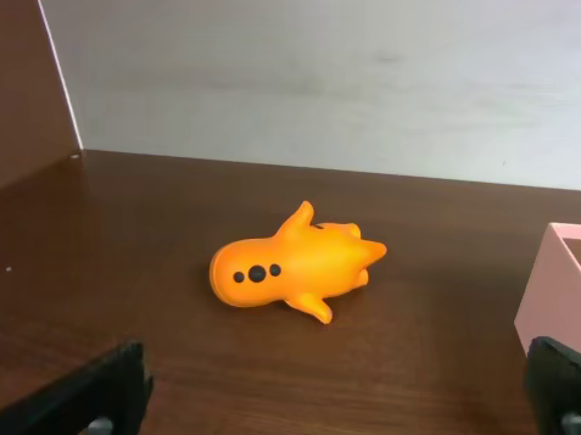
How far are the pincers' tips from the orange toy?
roughly 23.0 cm
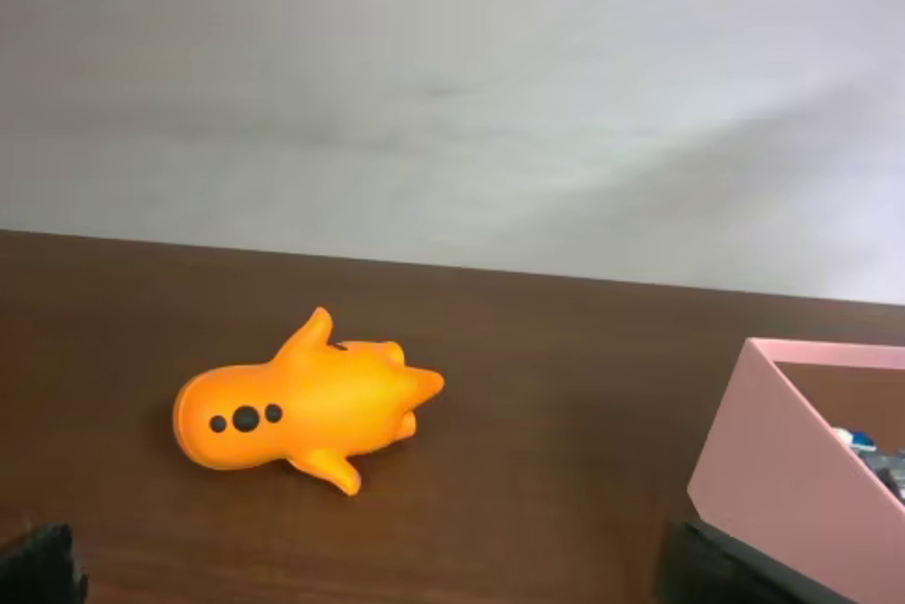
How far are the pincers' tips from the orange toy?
roughly 23.0 cm
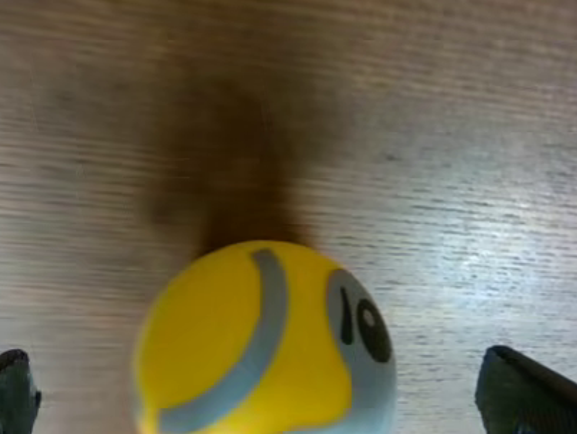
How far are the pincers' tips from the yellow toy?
roughly 1.8 cm
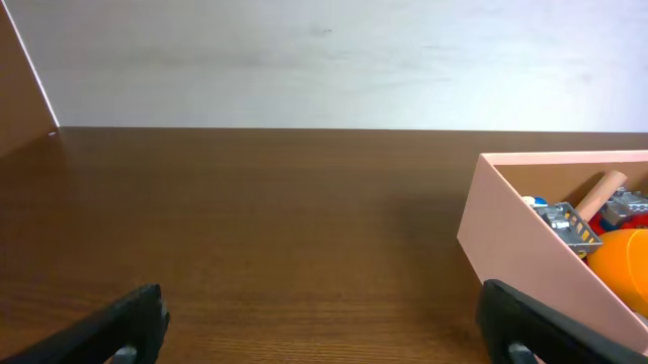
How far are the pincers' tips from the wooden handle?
roughly 33.9 cm
